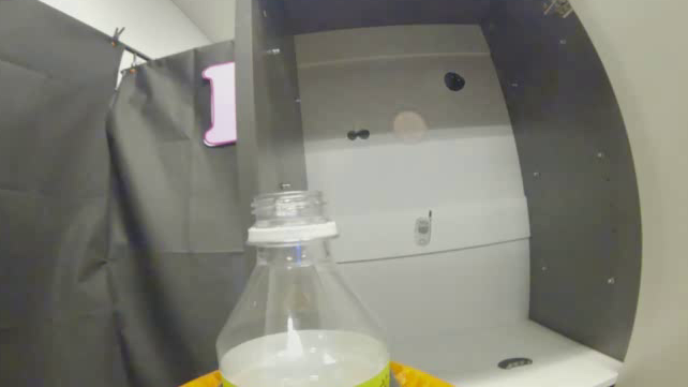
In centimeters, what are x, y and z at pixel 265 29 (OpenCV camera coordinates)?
(-8.1, -20.3, 32.6)

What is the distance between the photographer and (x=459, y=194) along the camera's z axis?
0.54 meters

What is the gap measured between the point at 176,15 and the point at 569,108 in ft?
9.37

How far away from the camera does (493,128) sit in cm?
55.3

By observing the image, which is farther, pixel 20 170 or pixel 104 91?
pixel 104 91

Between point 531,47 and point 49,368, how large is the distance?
1.27 meters

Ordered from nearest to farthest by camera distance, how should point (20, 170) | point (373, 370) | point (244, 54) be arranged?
1. point (373, 370)
2. point (244, 54)
3. point (20, 170)

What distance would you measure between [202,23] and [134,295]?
9.496ft

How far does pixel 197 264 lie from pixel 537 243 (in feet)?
2.66

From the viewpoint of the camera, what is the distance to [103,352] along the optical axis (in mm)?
696

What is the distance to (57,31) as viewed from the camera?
2.289 ft

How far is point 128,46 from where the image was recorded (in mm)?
1079

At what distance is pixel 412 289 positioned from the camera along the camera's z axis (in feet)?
1.73

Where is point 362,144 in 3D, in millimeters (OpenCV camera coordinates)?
(31, -90, 550)

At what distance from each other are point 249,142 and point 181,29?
2733mm

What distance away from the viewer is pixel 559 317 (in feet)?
1.37

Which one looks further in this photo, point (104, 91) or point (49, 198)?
point (104, 91)

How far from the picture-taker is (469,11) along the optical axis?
51.2cm

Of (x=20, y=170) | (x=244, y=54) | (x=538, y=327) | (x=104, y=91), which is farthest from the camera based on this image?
(x=104, y=91)

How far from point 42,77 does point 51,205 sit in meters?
0.44

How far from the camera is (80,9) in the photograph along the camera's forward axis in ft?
3.70

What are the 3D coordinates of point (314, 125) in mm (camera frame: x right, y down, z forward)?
(-47, -126, 553)

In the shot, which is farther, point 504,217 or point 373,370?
point 504,217
